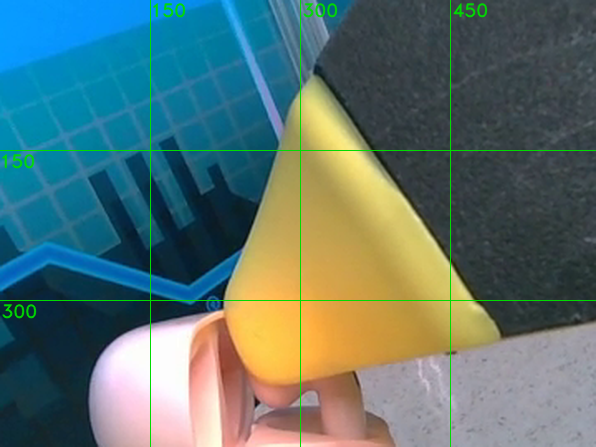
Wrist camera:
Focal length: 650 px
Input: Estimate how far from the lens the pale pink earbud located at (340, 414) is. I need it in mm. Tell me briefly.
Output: Its depth is about 81 millimetres.
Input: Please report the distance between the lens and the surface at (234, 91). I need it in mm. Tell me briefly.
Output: Close to 725 millimetres.
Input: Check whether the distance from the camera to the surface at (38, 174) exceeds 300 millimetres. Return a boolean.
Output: True
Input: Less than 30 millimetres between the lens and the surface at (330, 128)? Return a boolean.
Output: False
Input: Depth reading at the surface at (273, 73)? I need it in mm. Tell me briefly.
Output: The depth is 765 millimetres.
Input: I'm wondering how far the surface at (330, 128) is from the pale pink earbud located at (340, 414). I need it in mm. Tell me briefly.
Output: I get 37 millimetres.
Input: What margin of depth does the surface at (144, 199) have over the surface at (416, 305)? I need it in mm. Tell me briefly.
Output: The surface at (144, 199) is 567 millimetres farther back.
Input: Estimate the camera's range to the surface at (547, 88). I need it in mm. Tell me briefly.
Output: 54 millimetres.
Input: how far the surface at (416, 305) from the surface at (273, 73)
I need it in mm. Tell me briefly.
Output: approx 725 millimetres
